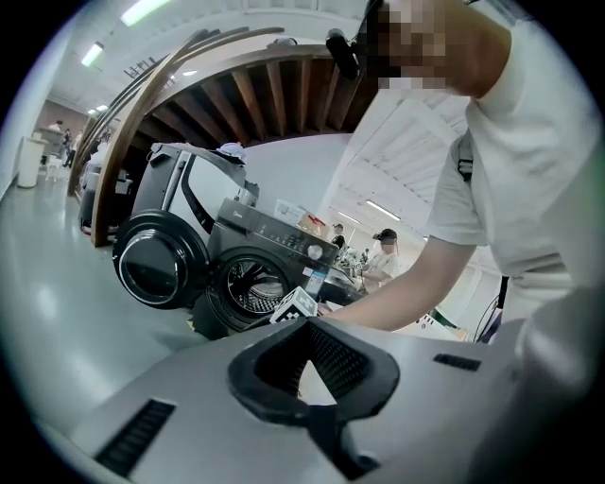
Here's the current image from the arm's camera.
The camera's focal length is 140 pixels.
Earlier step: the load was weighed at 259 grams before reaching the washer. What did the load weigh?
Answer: 259 grams
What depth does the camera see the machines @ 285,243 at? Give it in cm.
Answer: I'd estimate 62.0 cm.
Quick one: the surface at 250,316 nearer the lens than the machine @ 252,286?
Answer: yep
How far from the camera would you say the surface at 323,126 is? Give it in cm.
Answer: Roughly 167.8 cm.
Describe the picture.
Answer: A person in a white T-shirt reaches toward a dark front-loading washing machine in a large indoor space with a wooden staircase behind it.
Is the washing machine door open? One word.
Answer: Yes
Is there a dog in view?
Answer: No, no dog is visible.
